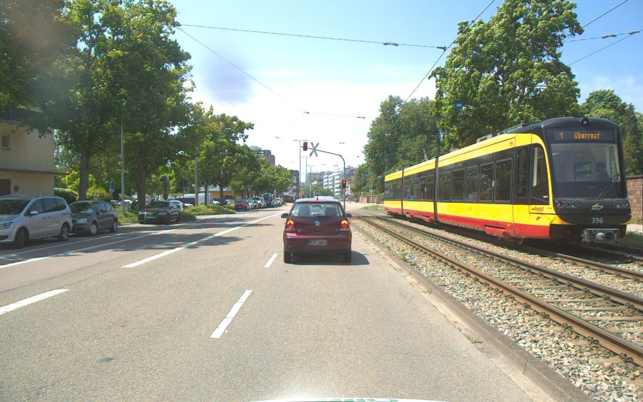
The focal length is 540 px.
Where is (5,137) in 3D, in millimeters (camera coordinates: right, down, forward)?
(-20694, -3717, 34796)

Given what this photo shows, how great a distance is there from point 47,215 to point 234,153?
51500mm

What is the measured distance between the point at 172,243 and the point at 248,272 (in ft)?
26.9

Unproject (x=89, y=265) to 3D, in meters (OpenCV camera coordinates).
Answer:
(-5.33, 1.45, 12.16)

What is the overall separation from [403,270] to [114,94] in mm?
24543

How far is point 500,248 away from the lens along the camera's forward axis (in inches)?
665

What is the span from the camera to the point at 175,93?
123ft

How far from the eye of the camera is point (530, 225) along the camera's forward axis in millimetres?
14768

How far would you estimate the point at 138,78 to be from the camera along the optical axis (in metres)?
29.9

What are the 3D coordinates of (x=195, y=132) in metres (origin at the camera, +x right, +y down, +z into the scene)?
(-10.36, -4.89, 42.57)

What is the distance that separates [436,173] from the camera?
26.5 metres

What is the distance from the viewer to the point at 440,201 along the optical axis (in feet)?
84.6

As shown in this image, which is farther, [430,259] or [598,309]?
[430,259]

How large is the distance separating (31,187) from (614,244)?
35.4 m

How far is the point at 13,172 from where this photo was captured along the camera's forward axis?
3335cm

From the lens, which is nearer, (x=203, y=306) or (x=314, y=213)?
(x=203, y=306)

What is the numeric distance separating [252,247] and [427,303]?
9.51 m

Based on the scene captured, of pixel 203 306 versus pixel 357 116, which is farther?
pixel 357 116

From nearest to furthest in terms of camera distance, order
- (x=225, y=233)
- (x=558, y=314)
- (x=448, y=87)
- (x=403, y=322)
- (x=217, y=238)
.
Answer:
(x=403, y=322)
(x=558, y=314)
(x=217, y=238)
(x=225, y=233)
(x=448, y=87)

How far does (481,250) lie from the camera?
1554cm

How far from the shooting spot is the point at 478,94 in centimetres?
3859

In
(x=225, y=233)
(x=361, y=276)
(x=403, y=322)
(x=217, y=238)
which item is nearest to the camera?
(x=403, y=322)

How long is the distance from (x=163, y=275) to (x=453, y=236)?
46.0ft
